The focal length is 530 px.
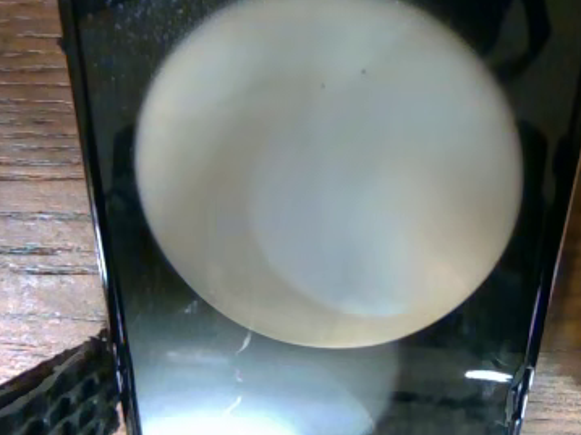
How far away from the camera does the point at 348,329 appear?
0.299 feet

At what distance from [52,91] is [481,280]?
7.5 centimetres

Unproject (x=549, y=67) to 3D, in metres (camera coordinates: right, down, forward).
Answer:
(0.037, -0.022, 0.070)

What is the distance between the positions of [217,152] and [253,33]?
0.061 ft

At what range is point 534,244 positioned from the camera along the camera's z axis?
0.268 feet

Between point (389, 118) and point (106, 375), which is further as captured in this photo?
point (106, 375)

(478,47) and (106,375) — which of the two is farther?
(106,375)

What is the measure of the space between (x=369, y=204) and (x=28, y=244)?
2.37 inches

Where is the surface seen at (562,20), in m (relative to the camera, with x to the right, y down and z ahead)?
(0.038, -0.028, 0.067)

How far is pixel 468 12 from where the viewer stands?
69mm

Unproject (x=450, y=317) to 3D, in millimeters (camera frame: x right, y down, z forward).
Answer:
(28, 17, 89)

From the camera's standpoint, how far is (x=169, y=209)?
8.7 cm

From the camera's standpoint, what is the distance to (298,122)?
0.077 metres

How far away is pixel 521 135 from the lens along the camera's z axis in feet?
0.245

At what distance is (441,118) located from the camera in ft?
0.242

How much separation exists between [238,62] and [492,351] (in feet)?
0.215

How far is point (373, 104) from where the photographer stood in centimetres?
7.4

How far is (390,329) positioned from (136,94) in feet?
0.182

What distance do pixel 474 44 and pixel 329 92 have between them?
0.022 m

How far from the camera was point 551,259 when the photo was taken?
8.3cm

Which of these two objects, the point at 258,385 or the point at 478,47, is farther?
the point at 258,385
